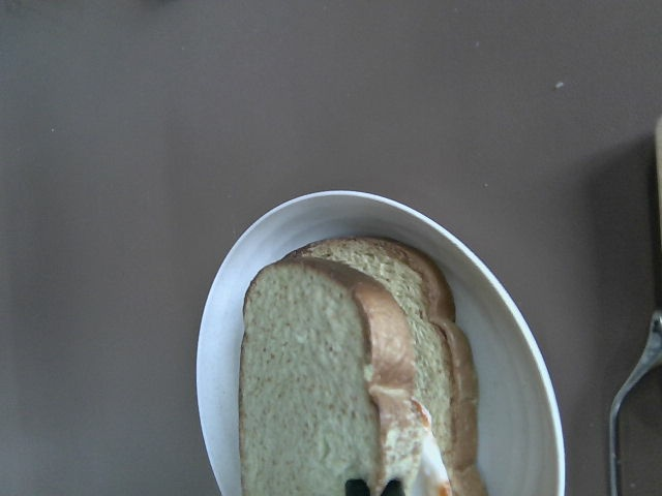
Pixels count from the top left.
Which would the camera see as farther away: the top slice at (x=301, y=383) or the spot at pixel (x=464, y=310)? the spot at pixel (x=464, y=310)
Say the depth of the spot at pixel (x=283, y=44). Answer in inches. about 10.7 inches
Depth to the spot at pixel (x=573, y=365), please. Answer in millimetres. about 179 millimetres
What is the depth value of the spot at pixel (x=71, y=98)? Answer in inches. about 17.6 inches
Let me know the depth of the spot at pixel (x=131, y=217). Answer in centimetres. about 38.2 centimetres
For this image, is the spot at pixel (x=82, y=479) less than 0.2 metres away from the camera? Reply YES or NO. NO
